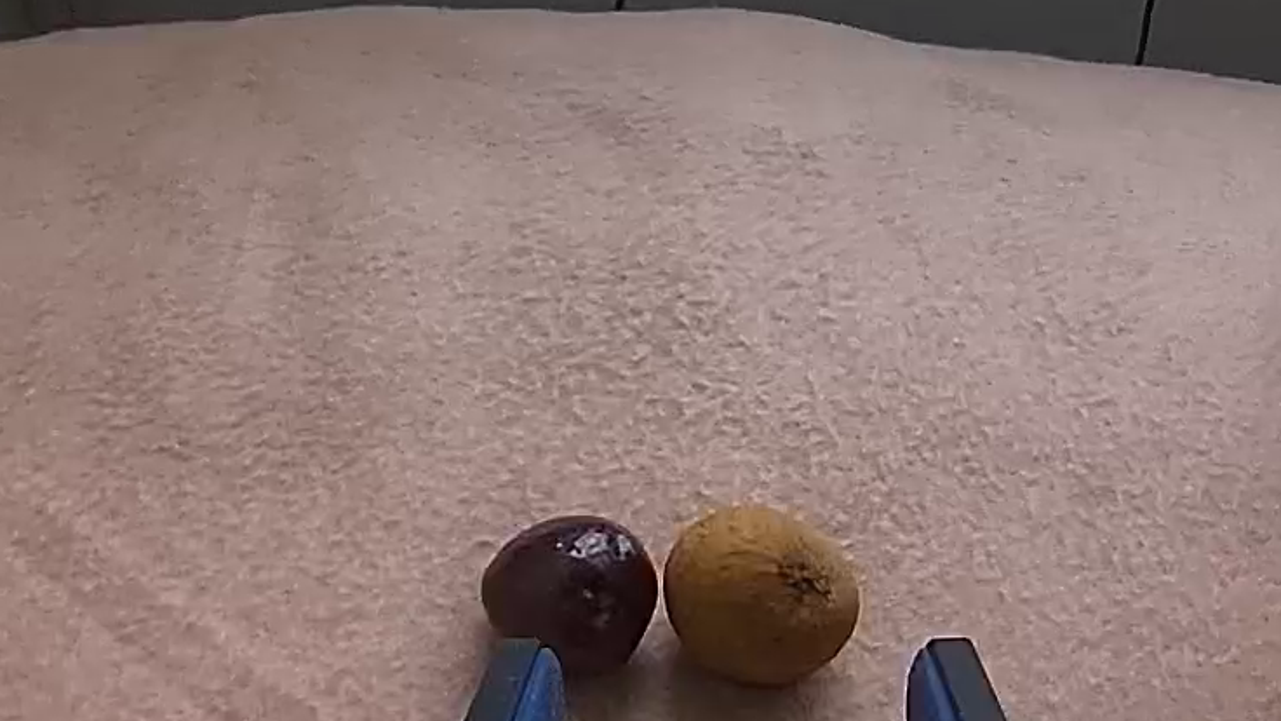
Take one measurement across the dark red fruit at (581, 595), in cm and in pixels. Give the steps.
Physical size ≈ 2.3 cm
Opposite edges: (505, 543), (643, 637)
Size in the image = √((643 - 505)² + (637 - 543)²) = 167 px
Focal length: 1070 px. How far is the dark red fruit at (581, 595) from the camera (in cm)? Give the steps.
Distance from the camera = focal length × physical size / size in the image = 1070 × 2.3 / 167 = 14.7 cm
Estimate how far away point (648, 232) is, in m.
0.215
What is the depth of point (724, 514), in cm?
15.1
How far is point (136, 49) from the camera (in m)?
0.240
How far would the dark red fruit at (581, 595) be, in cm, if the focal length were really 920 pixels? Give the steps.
Distance from the camera = focal length × physical size / size in the image = 920 × 2.3 / 167 = 12.7 cm
